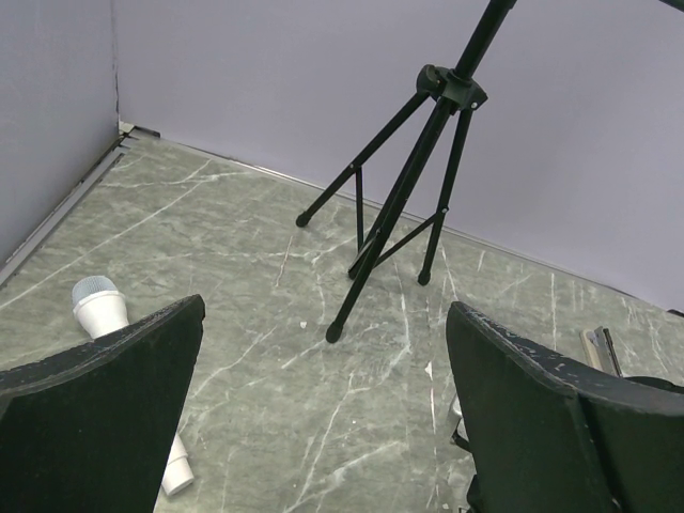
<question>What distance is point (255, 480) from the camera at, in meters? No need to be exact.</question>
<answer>0.40 m</answer>
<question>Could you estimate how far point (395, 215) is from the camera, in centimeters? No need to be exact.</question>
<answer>45 cm</answer>
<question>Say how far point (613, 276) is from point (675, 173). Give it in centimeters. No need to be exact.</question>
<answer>23 cm</answer>
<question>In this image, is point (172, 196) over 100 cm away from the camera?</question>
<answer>No</answer>
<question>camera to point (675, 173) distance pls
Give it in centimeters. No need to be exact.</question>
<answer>66 cm</answer>
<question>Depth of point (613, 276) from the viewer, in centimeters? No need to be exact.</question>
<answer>82 cm</answer>
